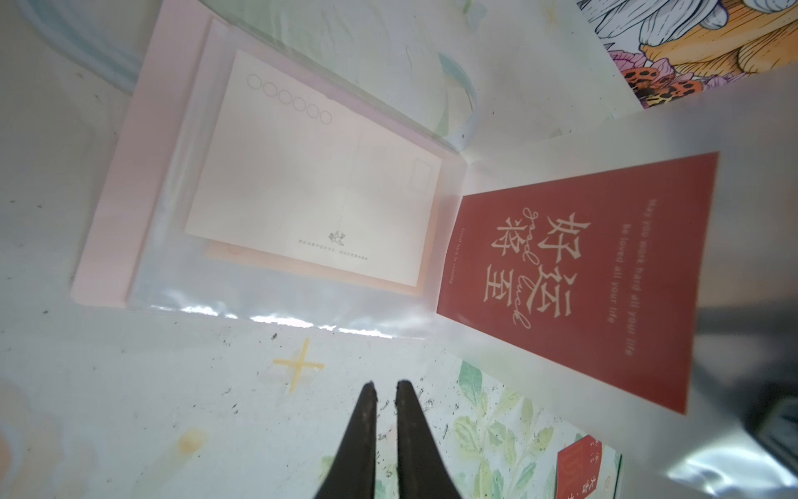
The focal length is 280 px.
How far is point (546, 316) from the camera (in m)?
0.144
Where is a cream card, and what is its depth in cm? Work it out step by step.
Pixel: (317, 188)
Opposite edges: (211, 141), (432, 202)
Span in pixels = √((432 - 211)² + (202 - 141)²) = 229 px
Real span ≈ 14.4 cm
Distance = focal length × real span / span in pixels = 280 × 14.4 / 229 = 17.6 cm
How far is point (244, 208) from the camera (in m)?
0.151
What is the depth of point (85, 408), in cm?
12.6
